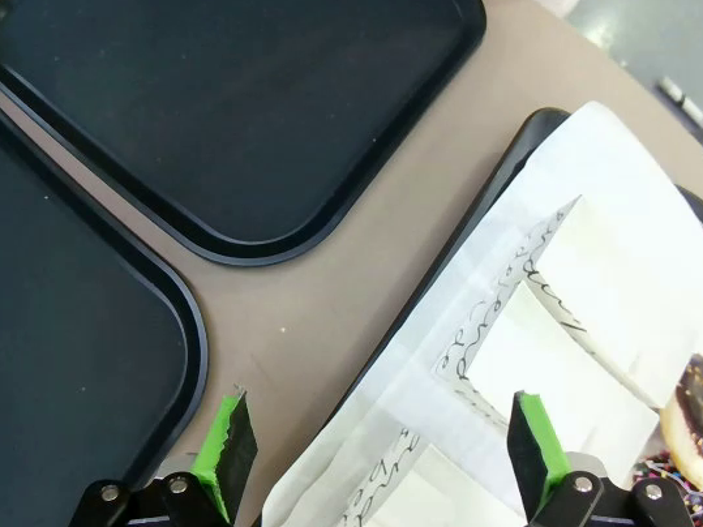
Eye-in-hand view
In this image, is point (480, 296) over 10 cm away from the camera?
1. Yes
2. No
1. Yes
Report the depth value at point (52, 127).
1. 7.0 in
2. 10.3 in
2. 10.3 in
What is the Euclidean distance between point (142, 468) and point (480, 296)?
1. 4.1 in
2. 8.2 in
2. 8.2 in
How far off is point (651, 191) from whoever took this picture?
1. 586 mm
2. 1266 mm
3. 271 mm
3. 271 mm
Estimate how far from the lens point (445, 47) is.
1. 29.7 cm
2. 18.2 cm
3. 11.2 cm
1. 29.7 cm
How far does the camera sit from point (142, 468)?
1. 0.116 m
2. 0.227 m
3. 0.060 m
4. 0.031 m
2. 0.227 m
